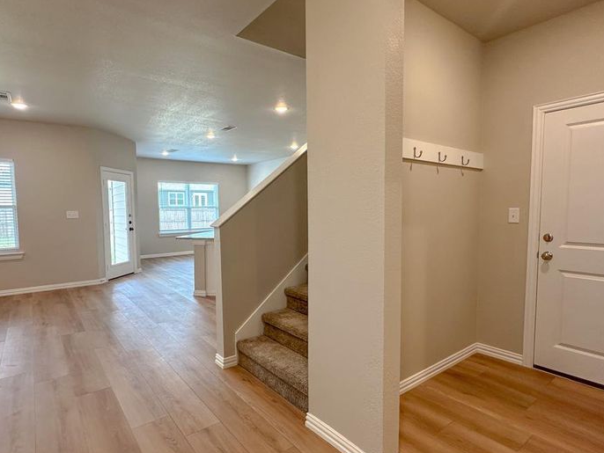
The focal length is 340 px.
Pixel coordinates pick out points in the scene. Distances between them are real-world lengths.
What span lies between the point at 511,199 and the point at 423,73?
3.89ft

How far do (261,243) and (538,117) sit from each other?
86.2 inches

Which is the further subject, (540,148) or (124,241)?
(124,241)

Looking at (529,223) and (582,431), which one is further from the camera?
(529,223)

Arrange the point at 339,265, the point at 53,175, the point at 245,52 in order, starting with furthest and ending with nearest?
1. the point at 53,175
2. the point at 245,52
3. the point at 339,265

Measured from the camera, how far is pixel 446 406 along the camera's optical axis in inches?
80.8

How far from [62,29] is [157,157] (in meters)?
6.13

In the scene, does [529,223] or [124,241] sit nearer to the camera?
[529,223]

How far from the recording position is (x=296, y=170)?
9.34ft

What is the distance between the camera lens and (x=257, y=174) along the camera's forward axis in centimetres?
971

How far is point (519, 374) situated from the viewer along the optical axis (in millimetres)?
2454

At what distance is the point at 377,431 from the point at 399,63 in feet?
5.23

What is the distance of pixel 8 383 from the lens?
2.34 meters

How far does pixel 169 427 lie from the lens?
1.85 m

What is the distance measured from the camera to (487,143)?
107 inches

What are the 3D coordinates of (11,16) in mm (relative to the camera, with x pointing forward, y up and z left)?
(2199, 1378, 1910)

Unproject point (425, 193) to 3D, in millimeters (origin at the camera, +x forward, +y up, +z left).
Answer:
(2270, 214, -814)

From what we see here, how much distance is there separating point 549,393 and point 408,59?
7.52 feet

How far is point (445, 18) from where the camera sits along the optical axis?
7.58 feet

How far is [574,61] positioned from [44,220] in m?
6.35

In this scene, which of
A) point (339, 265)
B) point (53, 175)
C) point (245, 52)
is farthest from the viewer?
point (53, 175)

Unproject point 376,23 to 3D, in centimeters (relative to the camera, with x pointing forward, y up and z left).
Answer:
(140, 83, -30)

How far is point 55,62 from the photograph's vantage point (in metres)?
2.90
